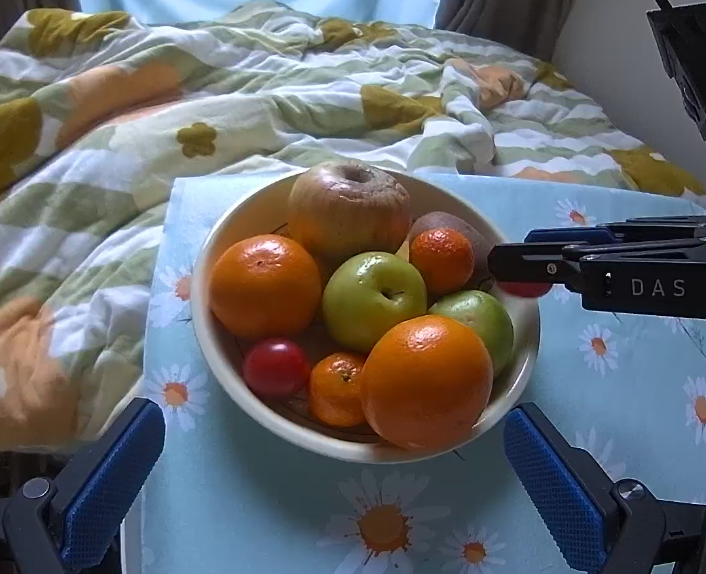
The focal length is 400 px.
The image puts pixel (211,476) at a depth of 7 in.
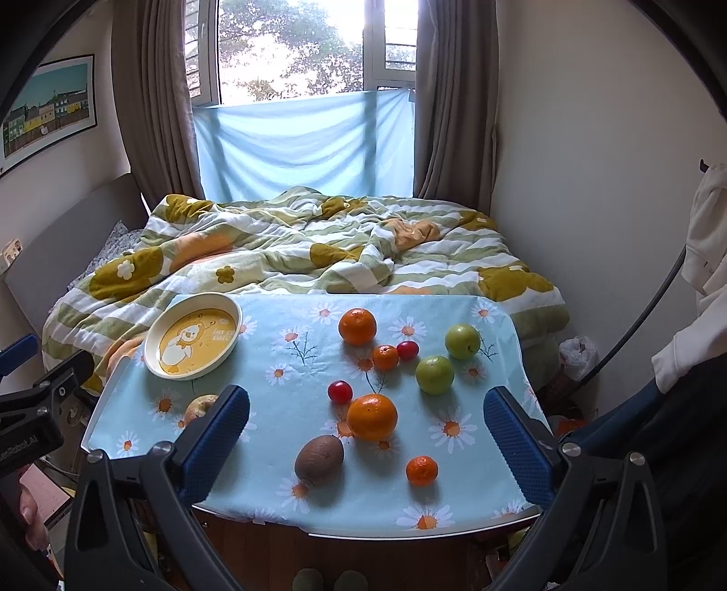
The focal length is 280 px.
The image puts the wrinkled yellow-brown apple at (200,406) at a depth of 11 in.
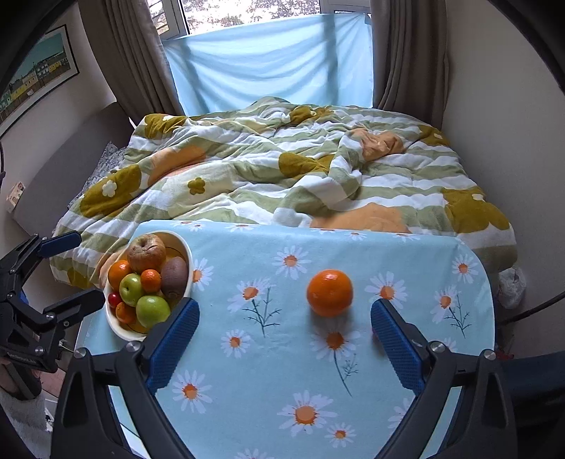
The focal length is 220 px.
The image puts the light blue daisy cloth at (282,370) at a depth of 9 in.
